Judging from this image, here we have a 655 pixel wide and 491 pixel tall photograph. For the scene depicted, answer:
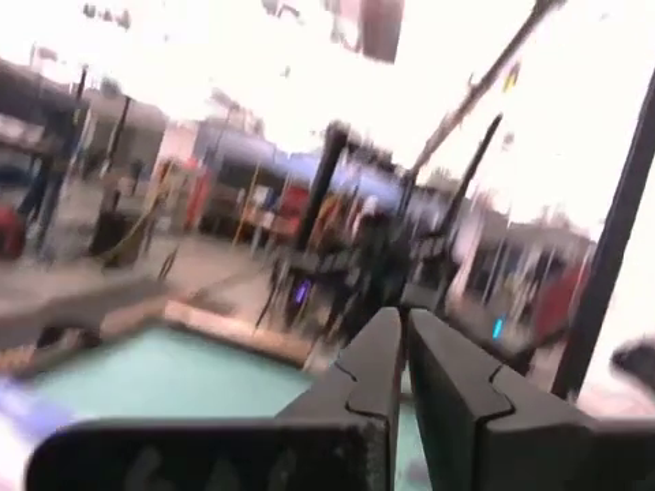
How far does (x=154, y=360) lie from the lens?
2.257 ft

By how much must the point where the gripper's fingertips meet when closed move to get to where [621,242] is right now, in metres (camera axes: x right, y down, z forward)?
(0.445, -0.025, 0.549)

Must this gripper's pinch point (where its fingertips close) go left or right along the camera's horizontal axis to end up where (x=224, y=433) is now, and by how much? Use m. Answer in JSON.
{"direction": "left", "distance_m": 0.028}

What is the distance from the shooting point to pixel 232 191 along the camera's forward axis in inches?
206.92

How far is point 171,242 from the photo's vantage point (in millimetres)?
5373

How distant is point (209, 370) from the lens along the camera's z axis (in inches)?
27.66

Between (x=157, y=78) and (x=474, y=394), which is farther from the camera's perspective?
(x=157, y=78)

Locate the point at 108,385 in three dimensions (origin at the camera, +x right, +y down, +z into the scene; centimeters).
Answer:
(-28.0, 18.0, 58.9)

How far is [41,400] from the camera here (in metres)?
0.402

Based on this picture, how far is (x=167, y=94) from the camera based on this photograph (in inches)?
192.88

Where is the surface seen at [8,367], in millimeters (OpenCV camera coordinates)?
(-379, 146, 556)

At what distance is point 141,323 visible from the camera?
801 mm

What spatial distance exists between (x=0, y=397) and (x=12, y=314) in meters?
2.938

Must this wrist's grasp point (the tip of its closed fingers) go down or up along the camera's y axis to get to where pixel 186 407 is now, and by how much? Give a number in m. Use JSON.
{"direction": "down", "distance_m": 0.189}

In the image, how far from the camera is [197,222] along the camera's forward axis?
5.350 m

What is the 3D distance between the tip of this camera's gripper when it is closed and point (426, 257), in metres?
0.567

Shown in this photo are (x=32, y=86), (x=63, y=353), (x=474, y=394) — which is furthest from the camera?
(x=32, y=86)

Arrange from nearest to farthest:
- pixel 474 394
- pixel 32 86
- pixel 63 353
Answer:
pixel 474 394 < pixel 63 353 < pixel 32 86

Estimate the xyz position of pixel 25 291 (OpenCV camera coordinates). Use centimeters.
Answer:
(-209.3, 32.0, 323.6)

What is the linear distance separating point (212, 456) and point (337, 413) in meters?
0.026

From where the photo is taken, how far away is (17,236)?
152.88 inches

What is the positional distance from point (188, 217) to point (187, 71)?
160.0 cm

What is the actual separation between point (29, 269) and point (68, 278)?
1.053 ft

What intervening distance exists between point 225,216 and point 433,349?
211.46 inches

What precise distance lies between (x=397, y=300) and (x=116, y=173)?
5085 millimetres

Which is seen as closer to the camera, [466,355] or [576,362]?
[466,355]

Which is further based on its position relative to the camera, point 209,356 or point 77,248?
point 77,248
